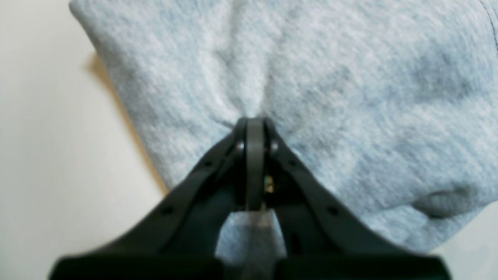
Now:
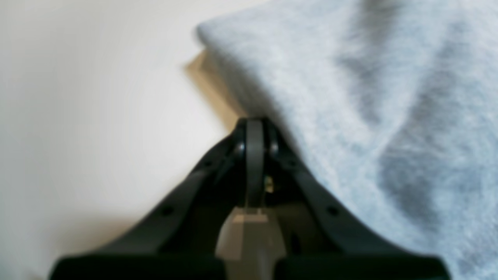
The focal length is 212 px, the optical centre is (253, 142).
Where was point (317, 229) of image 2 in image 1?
on the gripper
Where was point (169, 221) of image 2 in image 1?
on the gripper
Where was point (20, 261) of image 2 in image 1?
out of view
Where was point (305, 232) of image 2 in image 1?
on the gripper
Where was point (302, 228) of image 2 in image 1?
on the gripper
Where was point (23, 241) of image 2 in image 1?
out of view
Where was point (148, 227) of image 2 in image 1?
on the gripper
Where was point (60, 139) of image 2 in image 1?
out of view
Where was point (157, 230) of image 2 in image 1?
on the gripper
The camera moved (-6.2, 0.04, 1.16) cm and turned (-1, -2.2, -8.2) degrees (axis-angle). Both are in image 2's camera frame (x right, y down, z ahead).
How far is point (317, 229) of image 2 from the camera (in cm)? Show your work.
In image 1: it moves with the camera, so can't triangulate
Depth by eye ≈ 6.0 cm
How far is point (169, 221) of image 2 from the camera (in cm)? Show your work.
In image 1: it moves with the camera, so can't triangulate
Depth by eye ≈ 6.0 cm
